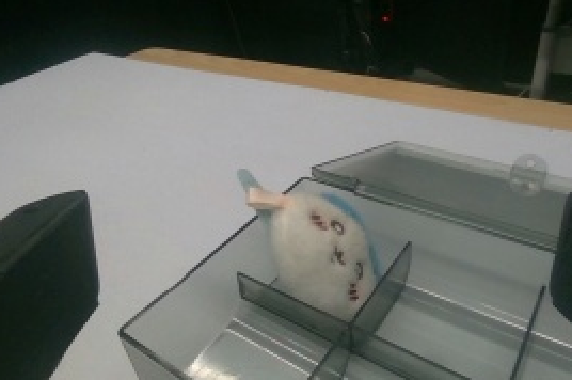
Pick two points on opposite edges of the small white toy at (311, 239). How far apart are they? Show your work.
Physical size: about 4.2 cm
Opposite edges: (273, 253), (359, 222)
Size in the image = sqrt((359 - 273)^2 + (253 - 222)^2) = 91 px
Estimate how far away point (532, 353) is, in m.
0.19
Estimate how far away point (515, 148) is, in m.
0.34
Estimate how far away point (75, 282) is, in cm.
8.0
